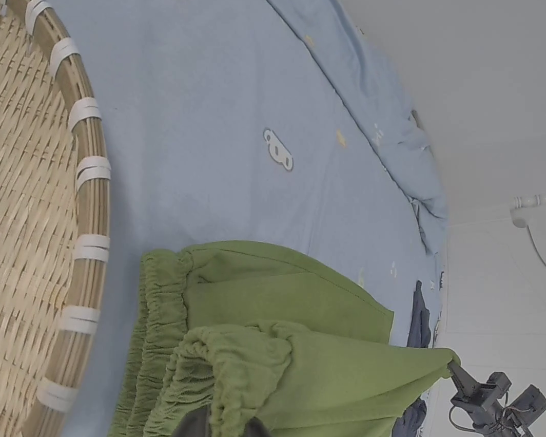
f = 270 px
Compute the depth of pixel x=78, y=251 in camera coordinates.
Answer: It's roughly 3.0 inches from the lens.
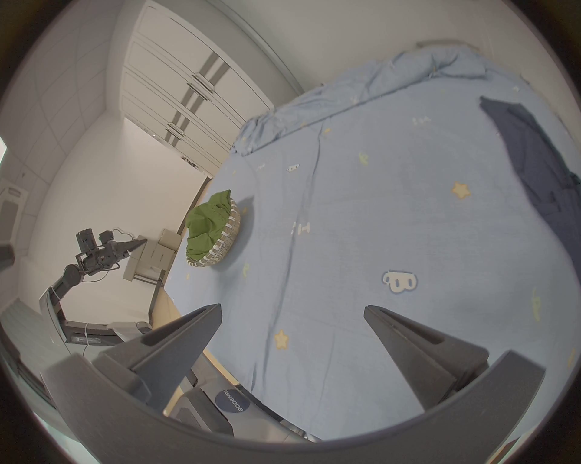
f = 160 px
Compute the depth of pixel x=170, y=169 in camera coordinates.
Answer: It's roughly 100.5 inches from the lens.
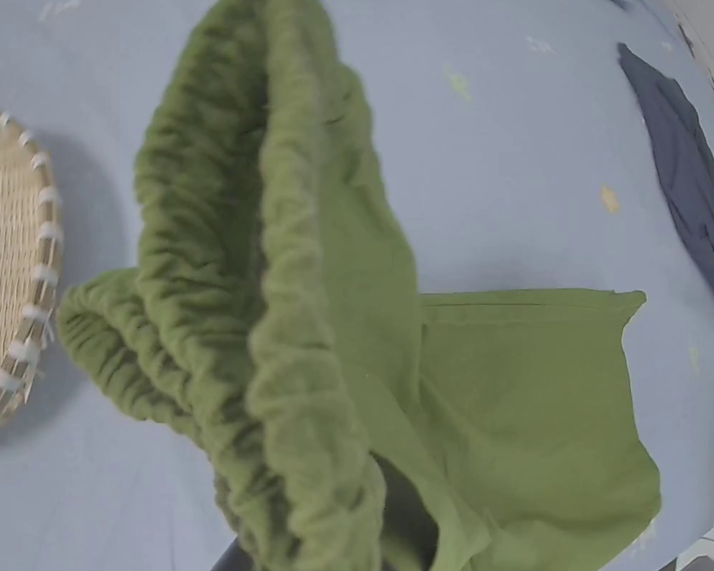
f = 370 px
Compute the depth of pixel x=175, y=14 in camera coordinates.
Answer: It's roughly 12.8 inches from the lens.
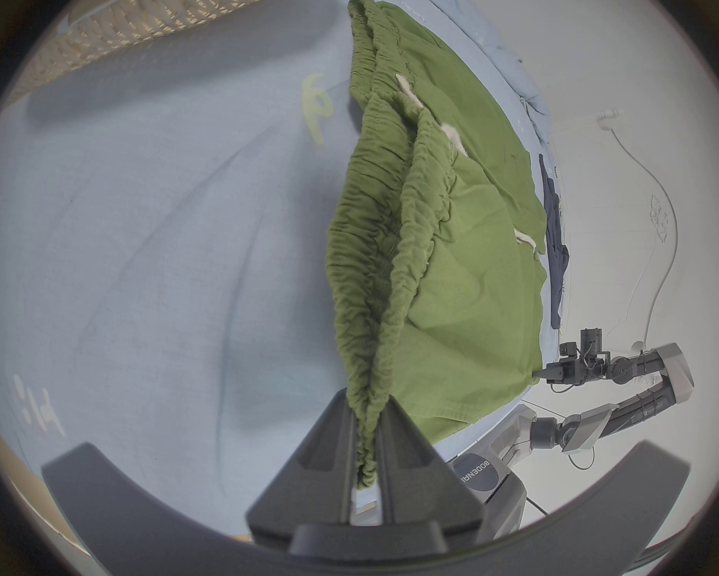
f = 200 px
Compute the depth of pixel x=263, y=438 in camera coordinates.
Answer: It's roughly 3.4 inches from the lens.
